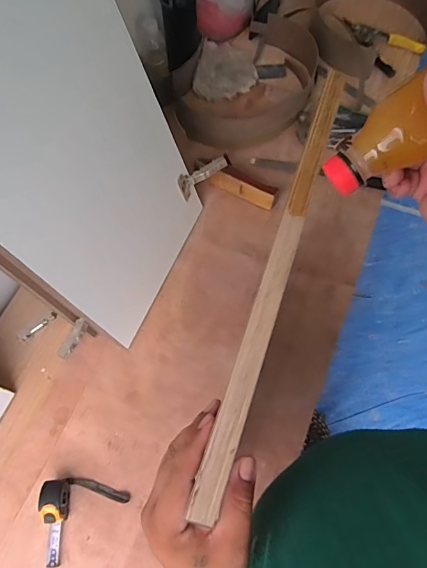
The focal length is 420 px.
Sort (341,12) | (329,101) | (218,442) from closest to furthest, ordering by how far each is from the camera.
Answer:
(218,442)
(329,101)
(341,12)

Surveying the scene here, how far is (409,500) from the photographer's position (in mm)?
268

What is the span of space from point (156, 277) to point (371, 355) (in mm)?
874

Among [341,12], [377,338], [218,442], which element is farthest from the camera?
[377,338]

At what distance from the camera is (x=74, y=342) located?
683 millimetres

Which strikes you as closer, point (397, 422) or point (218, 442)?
point (218, 442)

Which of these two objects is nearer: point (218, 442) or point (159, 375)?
point (218, 442)

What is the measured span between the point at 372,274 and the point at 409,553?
1363 mm

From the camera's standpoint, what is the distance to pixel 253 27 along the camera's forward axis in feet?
3.576

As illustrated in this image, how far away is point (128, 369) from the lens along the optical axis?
76.7 centimetres

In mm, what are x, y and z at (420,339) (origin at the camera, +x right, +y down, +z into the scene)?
(691, 185, 1393)

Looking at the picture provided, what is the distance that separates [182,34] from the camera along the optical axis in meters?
0.932

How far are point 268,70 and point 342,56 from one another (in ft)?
0.591

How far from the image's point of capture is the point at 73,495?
0.683 m

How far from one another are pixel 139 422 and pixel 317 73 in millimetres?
911

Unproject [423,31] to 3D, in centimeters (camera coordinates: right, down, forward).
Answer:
(56.0, -67.5, 111.3)

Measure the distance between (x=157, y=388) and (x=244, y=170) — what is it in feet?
1.645

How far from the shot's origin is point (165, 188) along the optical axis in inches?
30.75

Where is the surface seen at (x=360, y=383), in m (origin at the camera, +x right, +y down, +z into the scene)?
(0.475, 0.324, 1.349)

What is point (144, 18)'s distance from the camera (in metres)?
0.885

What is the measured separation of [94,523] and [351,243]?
0.704 m

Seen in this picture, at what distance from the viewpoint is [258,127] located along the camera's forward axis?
1018 mm

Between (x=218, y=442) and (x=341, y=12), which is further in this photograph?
(x=341, y=12)
